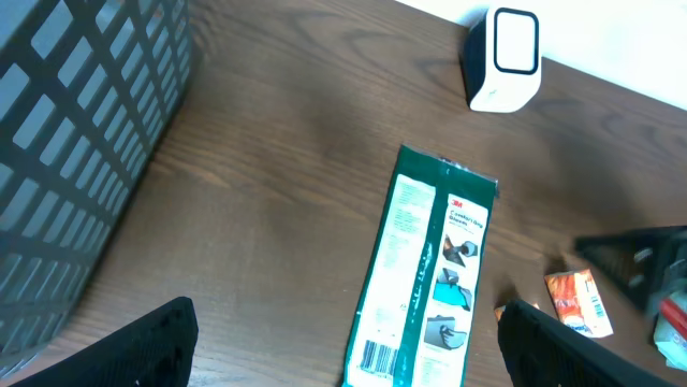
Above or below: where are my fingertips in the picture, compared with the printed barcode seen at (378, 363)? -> Above
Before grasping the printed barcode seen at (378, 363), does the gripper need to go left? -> No
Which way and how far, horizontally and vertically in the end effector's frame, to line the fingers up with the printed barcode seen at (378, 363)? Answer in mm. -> Right by 33 mm / down by 245 mm
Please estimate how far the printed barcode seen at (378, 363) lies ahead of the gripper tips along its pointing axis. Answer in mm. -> Approx. 177 mm
